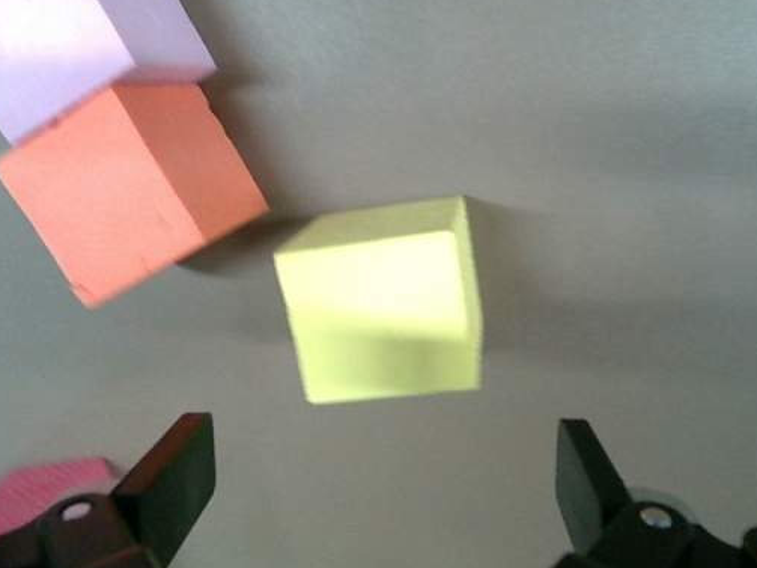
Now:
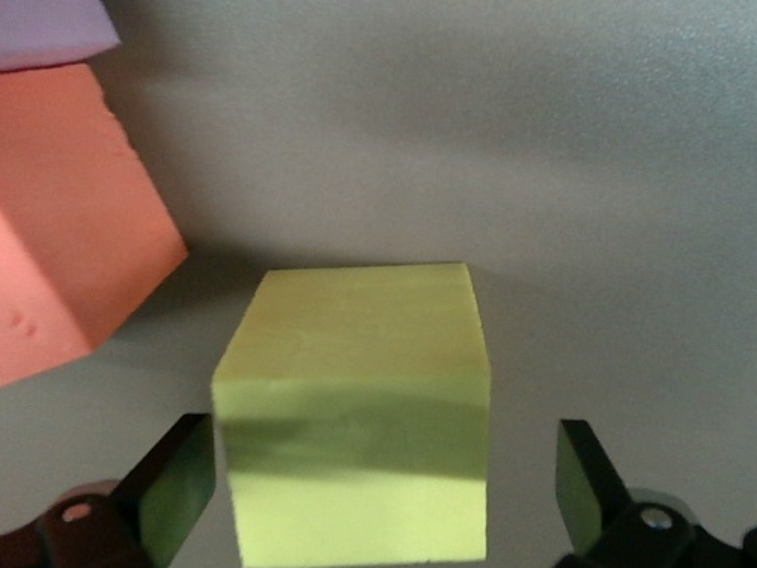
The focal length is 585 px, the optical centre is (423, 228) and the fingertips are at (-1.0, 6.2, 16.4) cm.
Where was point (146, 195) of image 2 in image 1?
[238, 164]
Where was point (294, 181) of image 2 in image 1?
[334, 150]
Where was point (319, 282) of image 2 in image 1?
[355, 214]
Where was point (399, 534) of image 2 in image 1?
[410, 367]
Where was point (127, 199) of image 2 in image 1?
[225, 165]
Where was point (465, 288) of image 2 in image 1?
[456, 205]
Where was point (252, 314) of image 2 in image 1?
[307, 231]
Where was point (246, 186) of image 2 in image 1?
[302, 156]
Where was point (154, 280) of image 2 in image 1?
[244, 215]
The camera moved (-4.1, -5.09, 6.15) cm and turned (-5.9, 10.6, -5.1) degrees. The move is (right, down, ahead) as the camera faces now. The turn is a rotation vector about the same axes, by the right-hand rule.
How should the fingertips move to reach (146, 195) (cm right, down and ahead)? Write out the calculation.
In image 1: (238, 164)
Lens distortion: small
With the camera's turn undone = (238, 164) rotated by (5.9, -10.6, 5.1) degrees = (115, 71)
Parallax in y = 71 - 195 = -124 px
Pixels from centre = 71 - 228 = -157 px
Depth = (focal length * move down - pixels from centre * move ahead) / parallax = (585 * (-5.09) - (-157) * 6.15) / (-124) = (-2977.65 - (-965.55)) / (-124) = -2012.1 / (-124) = 16.2 cm
Right of the camera = (x - centre x) * depth / focal length = (146 - 423) * 16.2 / 585 = -7.7 cm
Down from the camera = (y - centre y) * depth / focal length = (195 - 228) * 16.2 / 585 = -0.9 cm
Offset = (right, down, depth) - fingertips = (-7.7, -0.9, 16.2) - (-1.0, 6.2, 16.4) = (-6.7, -7.1, -0.2) cm
Is that point where the fingertips would close? no
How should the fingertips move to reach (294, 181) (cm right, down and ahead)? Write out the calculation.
In image 1: (334, 150)
Lens distortion: small
With the camera's turn undone = (334, 150) rotated by (5.9, -10.6, 5.1) degrees = (226, 69)
Parallax in y = 69 - 181 = -112 px
Pixels from centre = 69 - 228 = -159 px
Depth = (focal length * move down - pixels from centre * move ahead) / parallax = (585 * (-5.09) - (-159) * 6.15) / (-112) = (-2977.65 - (-977.85)) / (-112) = -1999.8 / (-112) = 17.9 cm
Right of the camera = (x - centre x) * depth / focal length = (294 - 423) * 17.9 / 585 = -3.9 cm
Down from the camera = (y - centre y) * depth / focal length = (181 - 228) * 17.9 / 585 = -1.4 cm
Offset = (right, down, depth) - fingertips = (-3.9, -1.4, 17.9) - (-1.0, 6.2, 16.4) = (-2.9, -7.6, 1.5) cm
Is that point where the fingertips would close? no
